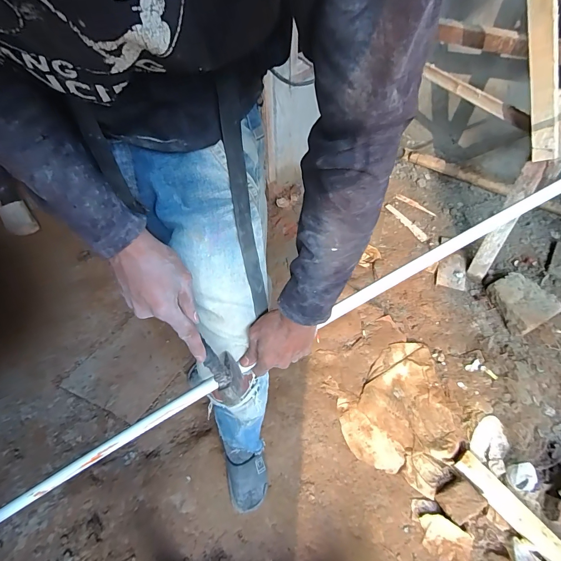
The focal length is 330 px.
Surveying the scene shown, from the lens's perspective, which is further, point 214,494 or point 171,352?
point 171,352

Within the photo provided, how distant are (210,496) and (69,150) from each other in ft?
2.844

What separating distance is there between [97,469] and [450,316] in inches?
48.38

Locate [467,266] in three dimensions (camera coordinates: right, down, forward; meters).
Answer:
(0.751, -0.055, 1.327)

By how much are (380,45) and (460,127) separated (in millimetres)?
1828

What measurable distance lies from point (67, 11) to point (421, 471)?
3.778ft

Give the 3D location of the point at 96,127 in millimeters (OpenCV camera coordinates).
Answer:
(-205, -171, 368)

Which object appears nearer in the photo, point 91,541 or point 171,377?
point 91,541

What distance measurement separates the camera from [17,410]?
101.9 cm

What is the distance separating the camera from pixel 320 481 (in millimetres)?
901

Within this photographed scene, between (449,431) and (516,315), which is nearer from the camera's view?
(449,431)

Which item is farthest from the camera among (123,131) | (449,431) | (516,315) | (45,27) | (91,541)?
(516,315)

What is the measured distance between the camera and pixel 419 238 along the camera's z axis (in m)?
1.459

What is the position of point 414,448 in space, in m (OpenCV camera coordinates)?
(0.393, 0.492, 0.968)

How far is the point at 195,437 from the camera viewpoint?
37.19 inches

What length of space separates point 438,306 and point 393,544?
0.769 meters

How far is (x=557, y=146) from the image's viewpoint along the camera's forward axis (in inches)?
37.66

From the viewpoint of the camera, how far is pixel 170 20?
0.671 ft

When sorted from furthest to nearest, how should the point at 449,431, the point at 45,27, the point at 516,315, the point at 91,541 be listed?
the point at 516,315, the point at 449,431, the point at 91,541, the point at 45,27

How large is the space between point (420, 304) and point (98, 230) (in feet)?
3.879

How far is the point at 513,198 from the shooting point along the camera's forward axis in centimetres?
110.2

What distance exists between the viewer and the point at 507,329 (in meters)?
1.158

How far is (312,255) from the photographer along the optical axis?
38.1cm
